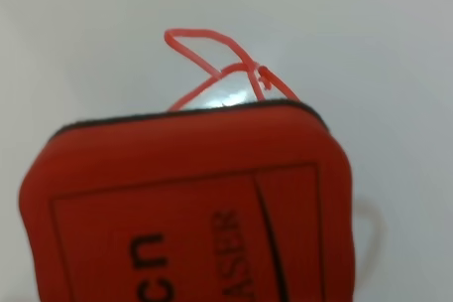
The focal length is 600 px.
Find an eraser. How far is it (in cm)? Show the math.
Location: (201, 294)
Edges: (37, 278), (353, 278)
Size in pixels = 353 - 37 = 316 px
True size: about 5.6 cm
Distance = focal length * true size / size in pixels = 600 * 5.6 / 316 = 10.6 cm
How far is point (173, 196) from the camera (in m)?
0.10
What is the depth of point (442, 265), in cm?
24.6
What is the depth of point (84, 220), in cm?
10.2
